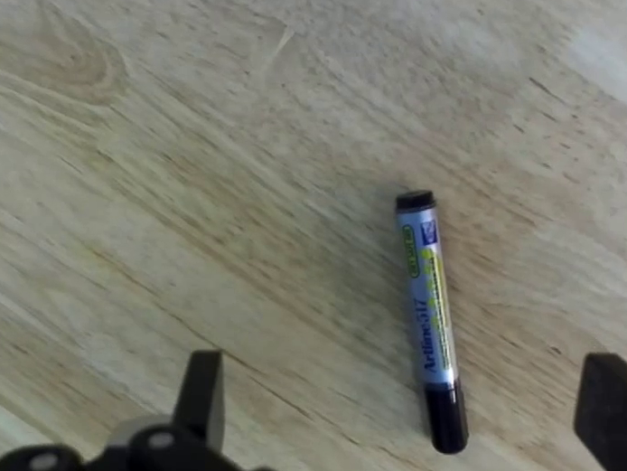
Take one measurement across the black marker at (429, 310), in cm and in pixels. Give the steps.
Actual span ≈ 12.7 cm
Endpoints: (413, 192), (450, 453)
Apparent span = √((450 - 413)² + (453 - 192)²) = 264 px
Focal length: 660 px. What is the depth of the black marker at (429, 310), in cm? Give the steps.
Distance = focal length · actual span / apparent span = 660 · 12.7 / 264 = 31.8 cm
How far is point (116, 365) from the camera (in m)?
0.355
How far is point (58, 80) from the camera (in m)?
0.319
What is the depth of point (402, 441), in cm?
34.1
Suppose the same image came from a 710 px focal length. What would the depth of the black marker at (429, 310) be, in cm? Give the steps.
Distance = focal length · actual span / apparent span = 710 · 12.7 / 264 = 34.2 cm
